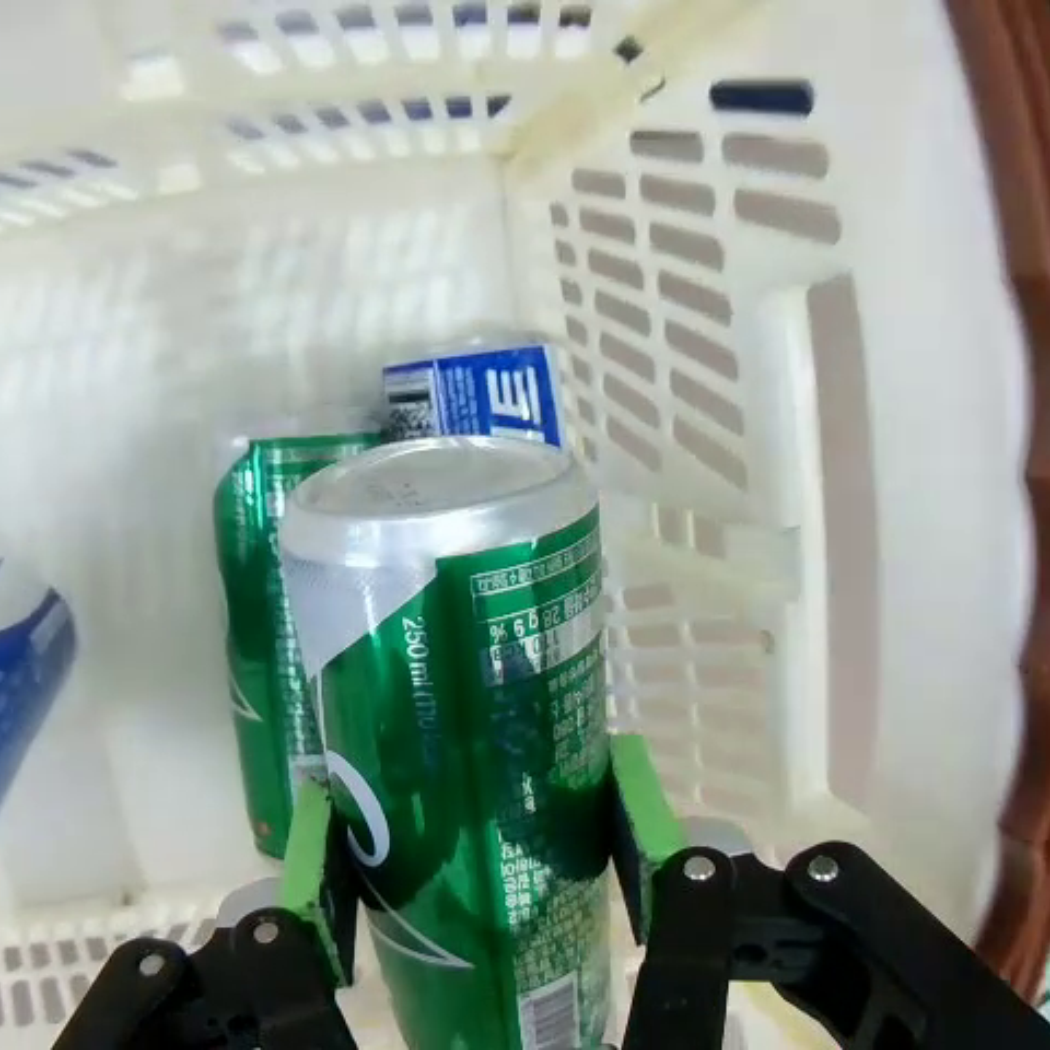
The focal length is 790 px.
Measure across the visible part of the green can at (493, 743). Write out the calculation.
True size ≈ 4.4 cm
Edges: (327, 749), (607, 740)
Size in the image = √((607 − 327)² + (749 − 740)²) = 280 px
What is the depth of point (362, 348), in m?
0.25
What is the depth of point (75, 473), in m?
0.23
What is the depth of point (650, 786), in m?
0.12
